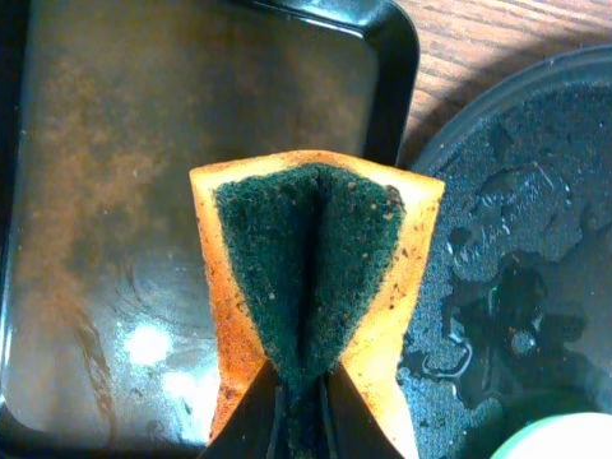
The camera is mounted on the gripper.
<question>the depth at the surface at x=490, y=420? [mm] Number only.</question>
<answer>282</answer>
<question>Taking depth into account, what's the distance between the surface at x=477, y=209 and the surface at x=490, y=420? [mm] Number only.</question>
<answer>147</answer>
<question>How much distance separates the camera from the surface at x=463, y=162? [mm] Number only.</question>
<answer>246</answer>
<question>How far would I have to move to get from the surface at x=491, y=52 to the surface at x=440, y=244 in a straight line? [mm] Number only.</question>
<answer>117</answer>
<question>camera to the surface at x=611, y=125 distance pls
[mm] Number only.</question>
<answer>264</answer>
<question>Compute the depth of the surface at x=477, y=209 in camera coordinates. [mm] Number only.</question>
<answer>254</answer>
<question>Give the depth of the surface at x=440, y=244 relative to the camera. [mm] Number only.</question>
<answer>253</answer>
